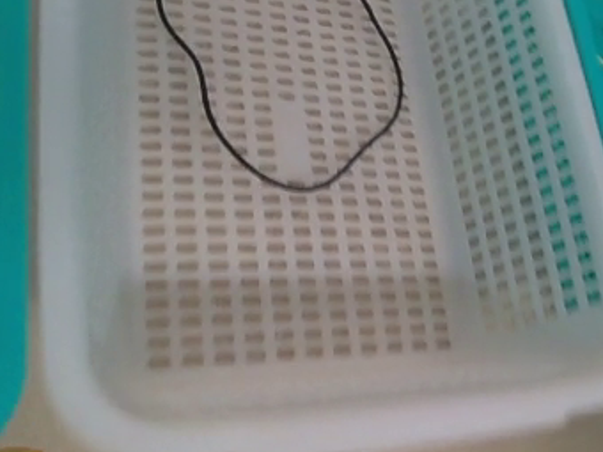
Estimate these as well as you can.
**Please tell me the depth of the spot at pixel (x=181, y=215) as seen from the camera. A rough figure will do.**
approx. 0.36 m

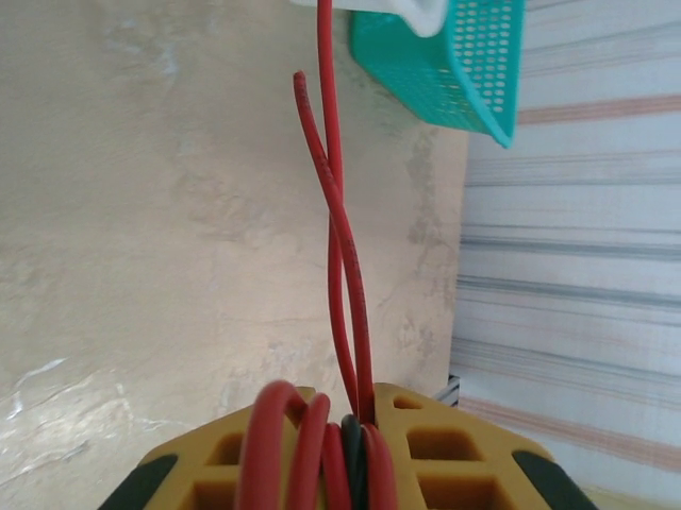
**Please tell me the depth of the spot at pixel (x=89, y=170) as seen from the camera. A rough figure will do.**
approx. 0.20 m

